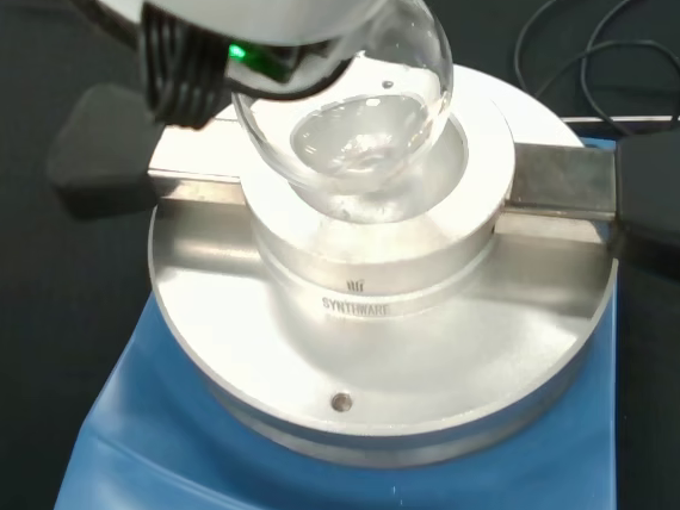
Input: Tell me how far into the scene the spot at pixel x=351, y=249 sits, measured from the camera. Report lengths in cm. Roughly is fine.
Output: 19
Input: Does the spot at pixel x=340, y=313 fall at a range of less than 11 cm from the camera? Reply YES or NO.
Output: NO
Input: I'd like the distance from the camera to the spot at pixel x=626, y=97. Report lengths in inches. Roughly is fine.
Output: 15
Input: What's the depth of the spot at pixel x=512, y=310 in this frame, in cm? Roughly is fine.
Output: 21
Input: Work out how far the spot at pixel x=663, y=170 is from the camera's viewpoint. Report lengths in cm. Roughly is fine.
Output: 20
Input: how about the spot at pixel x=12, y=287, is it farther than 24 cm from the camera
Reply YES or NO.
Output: YES
